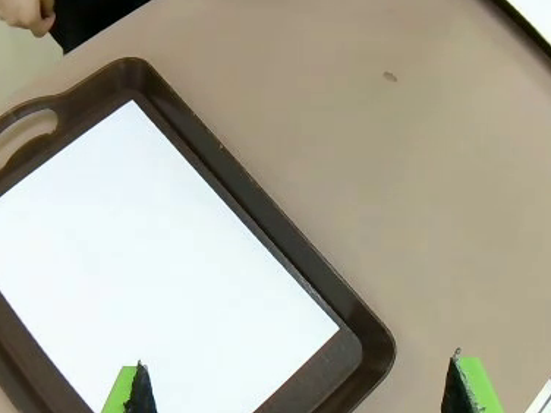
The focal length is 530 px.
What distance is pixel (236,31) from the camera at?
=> around 55.7 centimetres
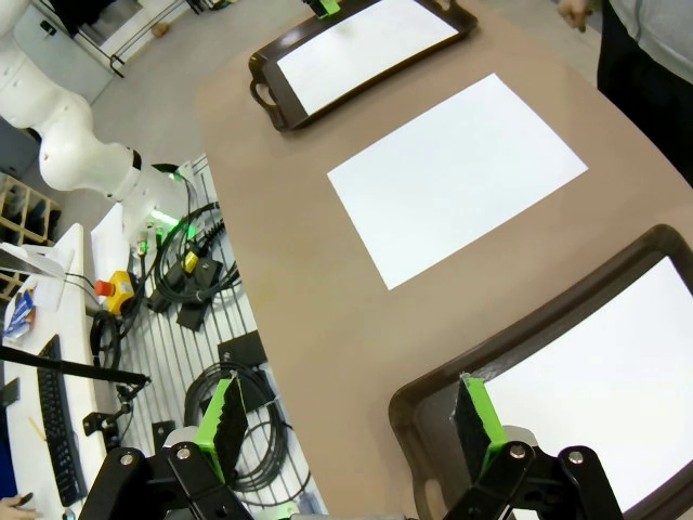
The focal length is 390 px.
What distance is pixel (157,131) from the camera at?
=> around 241.1 centimetres
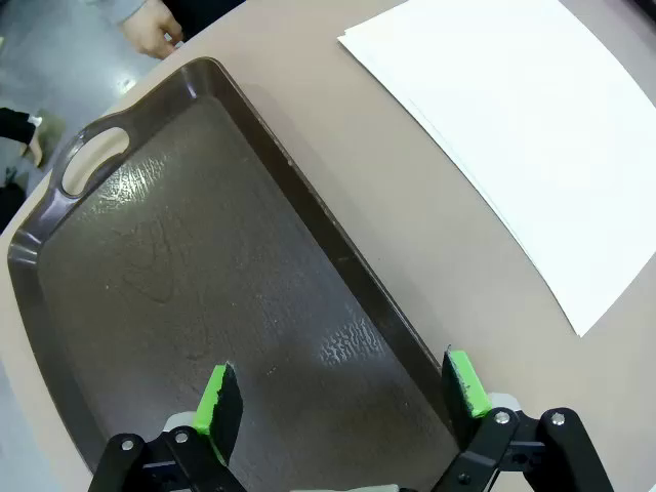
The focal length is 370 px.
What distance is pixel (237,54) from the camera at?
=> around 28.9 centimetres
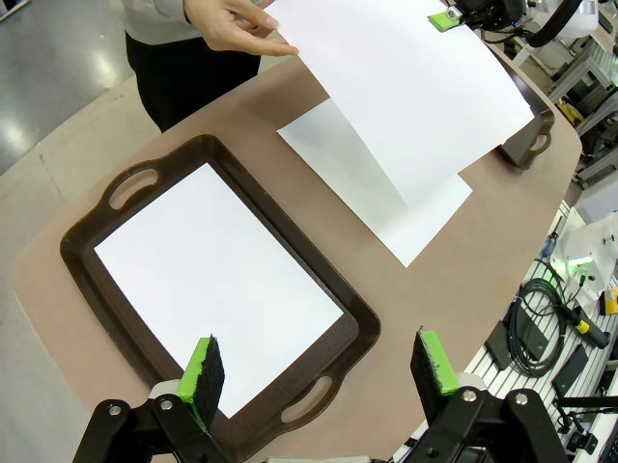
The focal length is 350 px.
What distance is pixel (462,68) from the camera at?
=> around 36.1 centimetres
